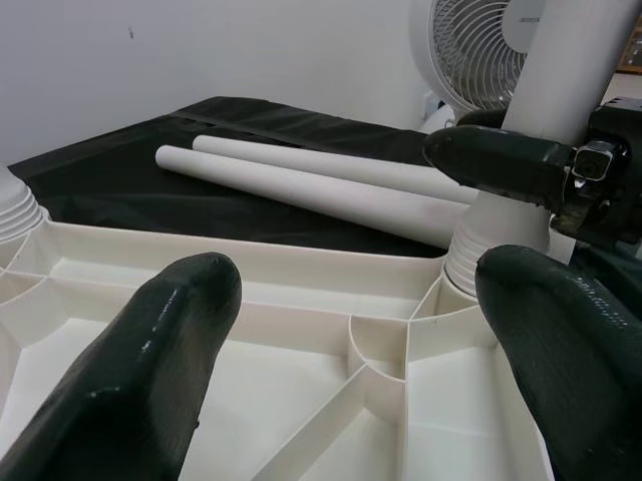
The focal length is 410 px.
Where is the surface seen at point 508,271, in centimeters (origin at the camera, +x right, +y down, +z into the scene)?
(4.0, 0.7, 8.9)

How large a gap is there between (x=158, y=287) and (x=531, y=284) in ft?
0.24

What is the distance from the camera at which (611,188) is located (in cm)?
16.5

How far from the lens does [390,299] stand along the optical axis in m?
0.28

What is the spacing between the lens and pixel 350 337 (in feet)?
0.75

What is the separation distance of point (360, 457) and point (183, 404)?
0.15 m

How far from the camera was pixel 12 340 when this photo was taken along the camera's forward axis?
23.6cm

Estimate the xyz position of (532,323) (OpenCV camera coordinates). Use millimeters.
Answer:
(42, 17, 81)

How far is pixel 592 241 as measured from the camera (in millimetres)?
177

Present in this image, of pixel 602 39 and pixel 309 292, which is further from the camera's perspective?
pixel 309 292

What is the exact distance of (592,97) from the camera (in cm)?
17.5

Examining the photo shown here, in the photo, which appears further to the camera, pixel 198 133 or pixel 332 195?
pixel 198 133

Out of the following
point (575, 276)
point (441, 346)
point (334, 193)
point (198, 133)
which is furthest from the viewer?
point (198, 133)

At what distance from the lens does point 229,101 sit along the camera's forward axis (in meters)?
0.75

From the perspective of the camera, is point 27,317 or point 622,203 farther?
point 27,317

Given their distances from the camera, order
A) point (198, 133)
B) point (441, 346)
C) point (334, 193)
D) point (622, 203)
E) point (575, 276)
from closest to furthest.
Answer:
point (575, 276)
point (622, 203)
point (441, 346)
point (334, 193)
point (198, 133)

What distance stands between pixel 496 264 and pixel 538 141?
11.0 cm

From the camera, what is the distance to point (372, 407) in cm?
21.2

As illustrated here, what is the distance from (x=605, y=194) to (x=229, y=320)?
0.16 meters

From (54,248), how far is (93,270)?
3.2 centimetres

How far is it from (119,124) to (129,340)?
601 mm

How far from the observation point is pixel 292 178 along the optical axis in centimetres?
39.4

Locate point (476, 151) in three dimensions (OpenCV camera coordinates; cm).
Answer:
(7.1, -4.0, 18.8)
